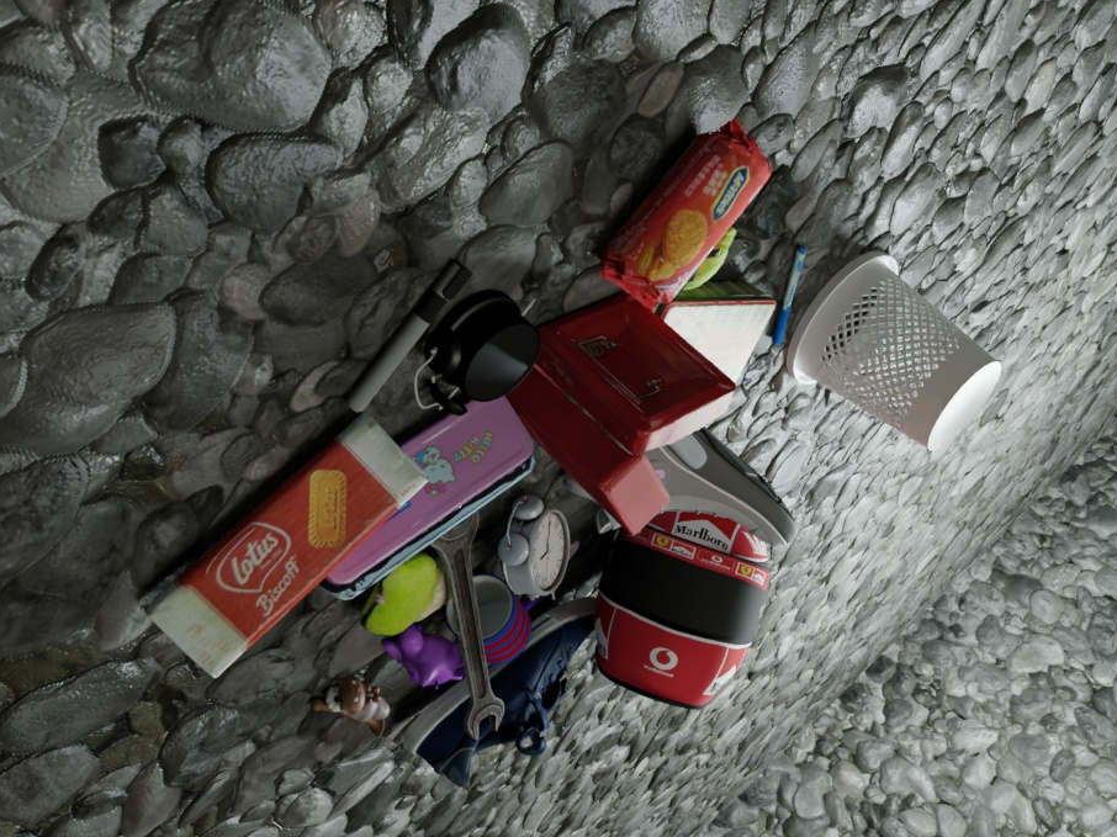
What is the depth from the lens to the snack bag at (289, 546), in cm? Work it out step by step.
Edge pixels: (177, 647), (396, 444)
Physical size parallel to the image plane ≈ 23.2 cm
Size in pixels = √((396 - 177)² + (647 - 444)²) = 299 px
Focal length ≈ 1130 px
Depth = focal length · physical size / size in pixels = 1130 · 23.2 / 299 = 87.7 cm
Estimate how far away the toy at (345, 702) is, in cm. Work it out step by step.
Edge pixels: (311, 698), (385, 727)
Physical size parallel to the image plane ≈ 8.0 cm
Size in pixels = √((385 - 311)² + (727 - 698)²) = 79 px
Depth = focal length · physical size / size in pixels = 1130 · 8.0 / 79 = 114.4 cm
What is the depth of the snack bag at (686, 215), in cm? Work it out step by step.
Edge pixels: (748, 135), (622, 290)
Physical size parallel to the image plane ≈ 17.5 cm
Size in pixels = √((748 - 622)² + (290 - 135)²) = 200 px
Depth = focal length · physical size / size in pixels = 1130 · 17.5 / 200 = 98.9 cm
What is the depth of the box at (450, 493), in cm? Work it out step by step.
Edge pixels: (322, 586), (531, 438)
Physical size parallel to the image plane ≈ 22.4 cm
Size in pixels = √((531 - 322)² + (586 - 438)²) = 256 px
Depth = focal length · physical size / size in pixels = 1130 · 22.4 / 256 = 98.9 cm
